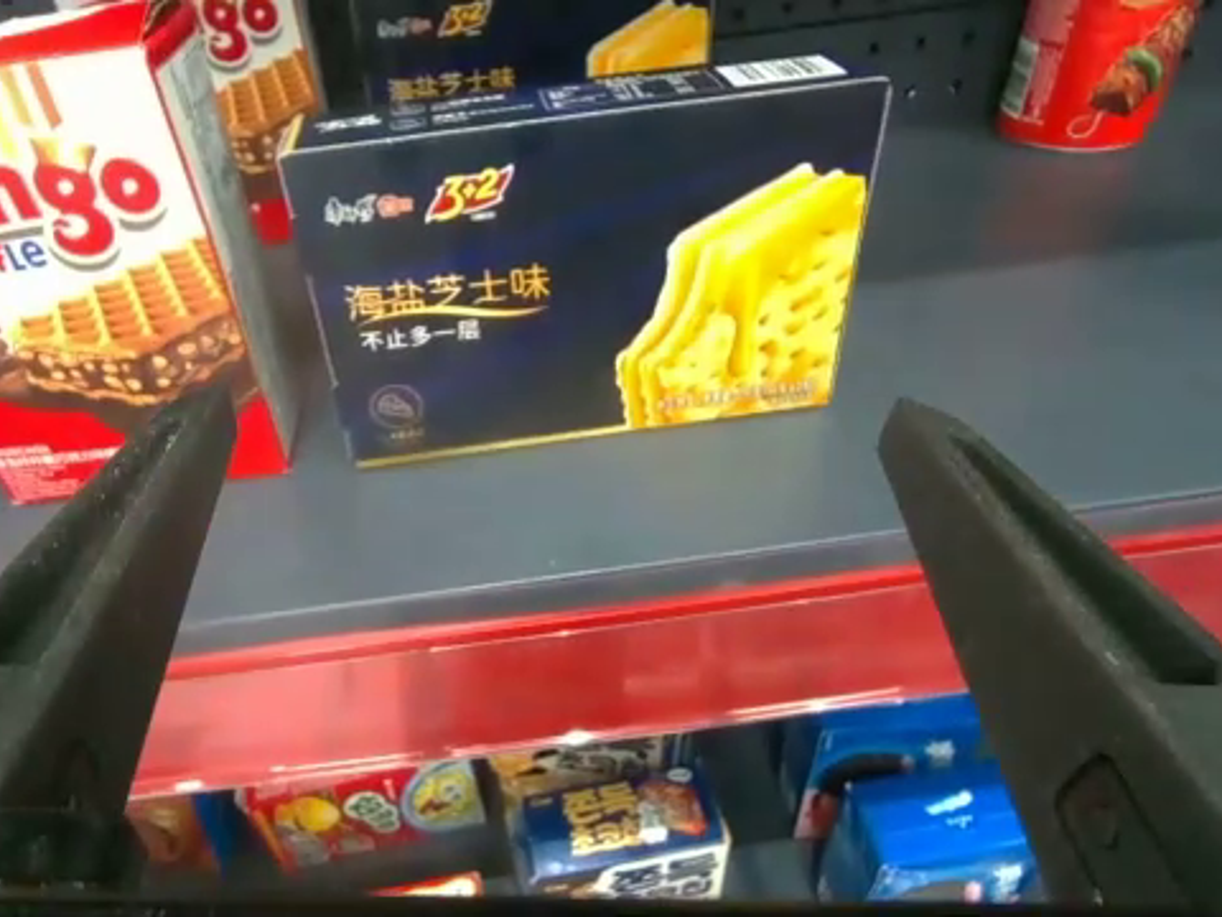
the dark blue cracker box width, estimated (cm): 9.7
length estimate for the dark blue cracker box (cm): 14.8
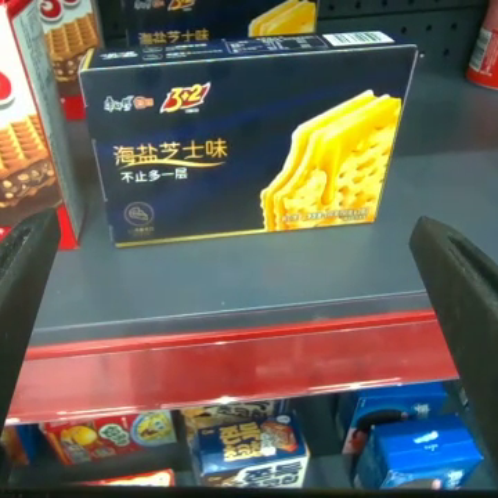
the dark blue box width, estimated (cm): 9.8
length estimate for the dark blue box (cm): 14.9
